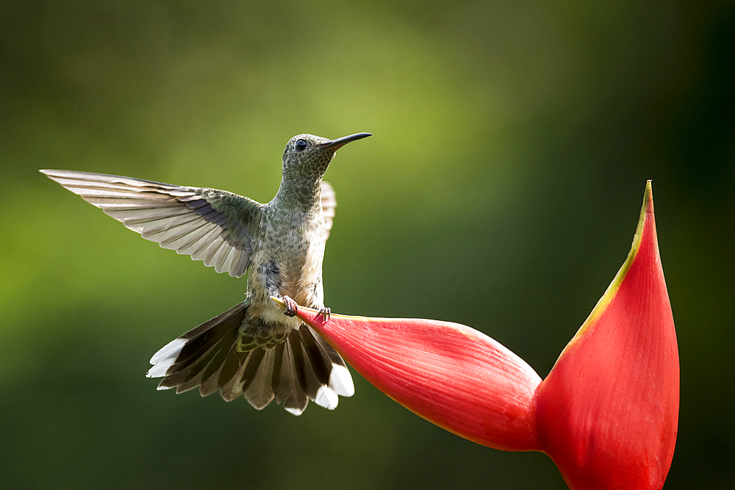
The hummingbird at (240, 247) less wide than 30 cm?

yes

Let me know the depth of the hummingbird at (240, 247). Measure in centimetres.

Roughly 37.5 cm.

